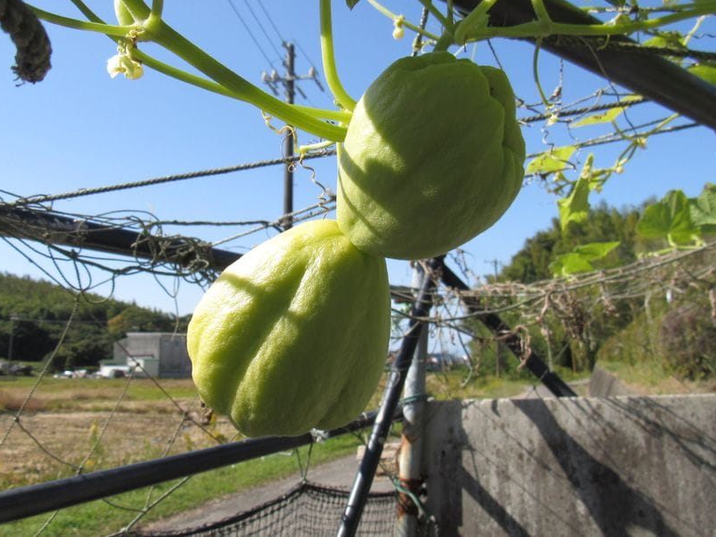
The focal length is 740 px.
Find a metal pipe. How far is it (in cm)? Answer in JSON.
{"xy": [387, 407], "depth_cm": 213.8}
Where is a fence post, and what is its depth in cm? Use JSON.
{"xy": [413, 430], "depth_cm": 260.0}
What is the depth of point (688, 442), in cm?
251.2
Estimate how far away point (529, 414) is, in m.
2.643
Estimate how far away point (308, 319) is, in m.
0.850
